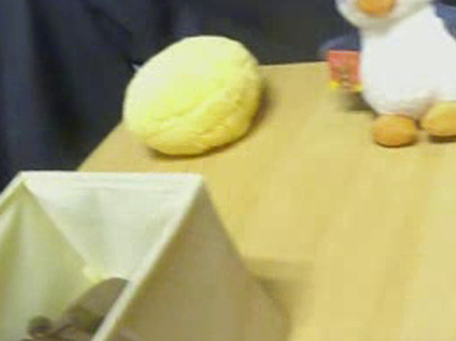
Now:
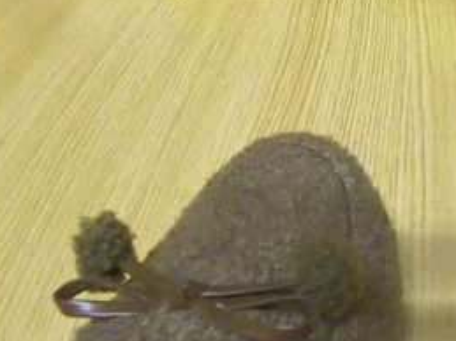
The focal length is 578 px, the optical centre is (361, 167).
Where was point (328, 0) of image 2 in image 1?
out of view
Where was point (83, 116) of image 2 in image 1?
out of view
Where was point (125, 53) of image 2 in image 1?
out of view
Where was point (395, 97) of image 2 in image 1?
out of view
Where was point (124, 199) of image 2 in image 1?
out of view
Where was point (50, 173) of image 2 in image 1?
out of view
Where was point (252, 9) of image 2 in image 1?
out of view
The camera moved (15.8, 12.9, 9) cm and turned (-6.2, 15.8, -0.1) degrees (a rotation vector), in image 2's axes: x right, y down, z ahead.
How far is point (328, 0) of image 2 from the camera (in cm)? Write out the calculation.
In image 1: out of view, so can't triangulate
Depth by eye: about 39.5 cm
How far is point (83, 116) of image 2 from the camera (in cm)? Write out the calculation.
In image 1: out of view, so can't triangulate
Depth by eye: about 32.3 cm
